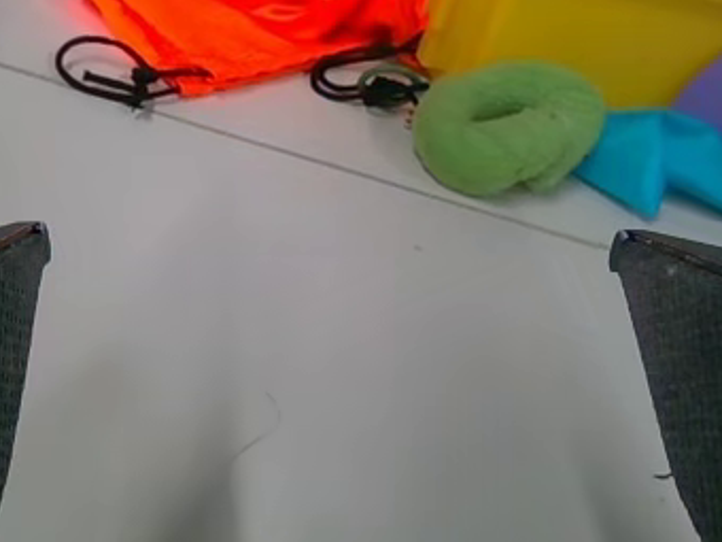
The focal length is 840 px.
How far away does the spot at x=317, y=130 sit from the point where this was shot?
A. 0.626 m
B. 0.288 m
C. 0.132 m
B. 0.288 m
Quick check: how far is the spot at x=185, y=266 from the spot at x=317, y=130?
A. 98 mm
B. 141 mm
A. 98 mm
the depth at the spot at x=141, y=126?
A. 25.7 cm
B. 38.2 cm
A. 25.7 cm
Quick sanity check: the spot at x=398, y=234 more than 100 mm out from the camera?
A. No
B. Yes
B. Yes
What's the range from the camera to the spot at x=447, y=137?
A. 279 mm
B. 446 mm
A. 279 mm
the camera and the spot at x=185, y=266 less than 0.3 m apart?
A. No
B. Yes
B. Yes
